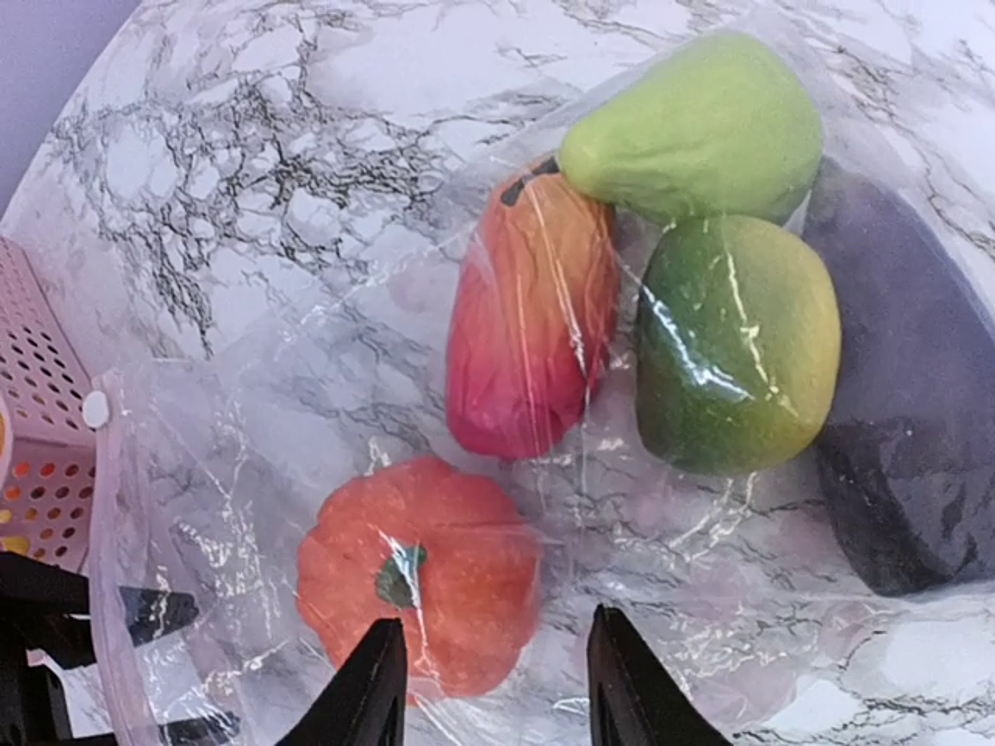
If a cloth is pulled across the picture starting from the left edge, which gets covered first: the green fruit at pixel 737,322 or the red fruit at pixel 537,296? The red fruit
If you edit the photo so the green fruit at pixel 737,322 and the red fruit at pixel 537,296 trade places, would the red fruit at pixel 537,296 then be on the left or right of the green fruit at pixel 737,322? Right
Were the photo printed and hung upside down on a wall, which of the orange pumpkin at pixel 420,543 or the red fruit at pixel 537,296 would be seen nearer the floor? The red fruit
